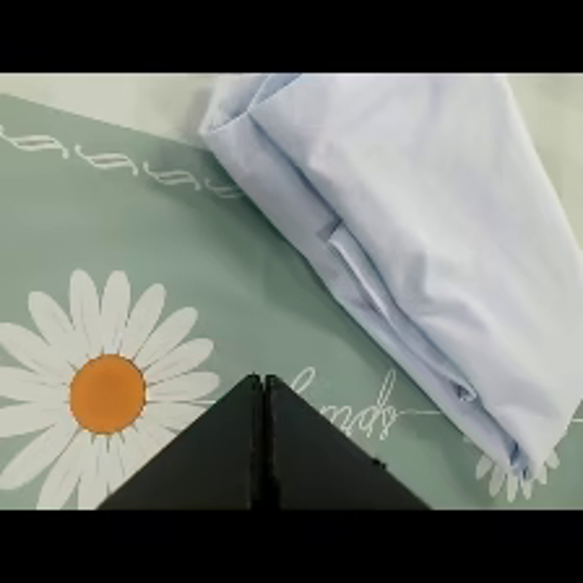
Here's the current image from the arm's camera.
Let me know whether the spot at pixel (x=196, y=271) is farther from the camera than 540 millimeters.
No
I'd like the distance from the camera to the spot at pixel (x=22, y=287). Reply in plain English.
It's roughly 282 millimeters from the lens.
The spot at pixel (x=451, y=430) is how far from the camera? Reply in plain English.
The spot at pixel (x=451, y=430) sits about 430 millimeters away.
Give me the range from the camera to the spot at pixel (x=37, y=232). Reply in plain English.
Around 288 millimeters.
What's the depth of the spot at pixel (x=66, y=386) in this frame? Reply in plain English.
290 millimeters, roughly.
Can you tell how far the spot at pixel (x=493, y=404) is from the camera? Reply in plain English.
It's 393 millimeters away.
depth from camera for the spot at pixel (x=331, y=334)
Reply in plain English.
377 millimeters.
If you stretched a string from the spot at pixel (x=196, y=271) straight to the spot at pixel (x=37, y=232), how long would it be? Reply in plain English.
About 82 millimeters, straight-line.
